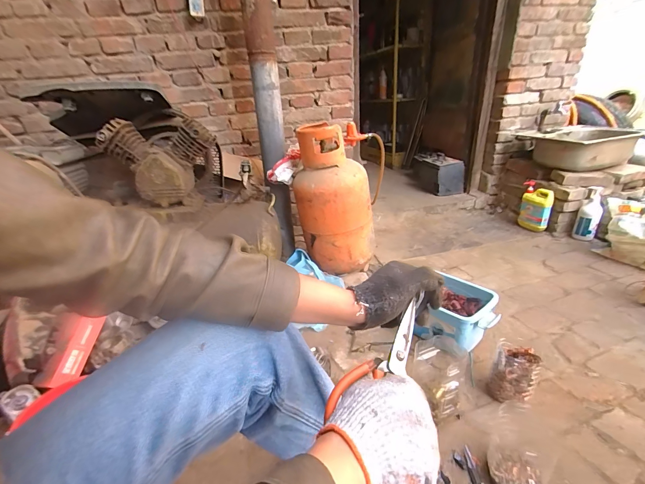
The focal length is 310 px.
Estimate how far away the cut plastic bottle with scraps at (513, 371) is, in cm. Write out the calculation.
Edges: (520, 346), (502, 402)
True size ≈ 14.4 cm
Size in the image = √((520 − 502)² + (402 − 346)²) = 59 px
Depth = focal length × true size / size in the image = 310 × 14.4 / 59 = 75.7 cm
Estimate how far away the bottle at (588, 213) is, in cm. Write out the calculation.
Edges: (598, 186), (580, 240)
True size ≈ 26.7 cm
Size in the image = √((598 − 580)² + (240 − 186)²) = 57 px
Depth = focal length × true size / size in the image = 310 × 26.7 / 57 = 145.2 cm
